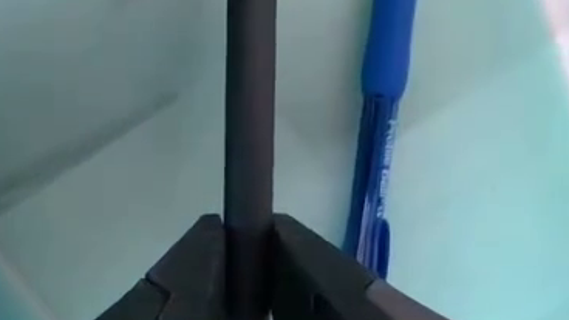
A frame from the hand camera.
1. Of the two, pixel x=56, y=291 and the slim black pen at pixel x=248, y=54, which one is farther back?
Pixel x=56, y=291 is deeper.
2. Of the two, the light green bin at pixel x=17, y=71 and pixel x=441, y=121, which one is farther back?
Pixel x=441, y=121 is deeper.
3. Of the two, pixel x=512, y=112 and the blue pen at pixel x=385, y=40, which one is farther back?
Pixel x=512, y=112 is deeper.
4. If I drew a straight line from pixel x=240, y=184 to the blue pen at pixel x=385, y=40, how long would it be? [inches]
Straight line: 2.4 in.
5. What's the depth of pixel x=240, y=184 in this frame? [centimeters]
Close to 9.7 cm.
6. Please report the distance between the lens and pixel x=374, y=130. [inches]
Approximately 5.5 in.
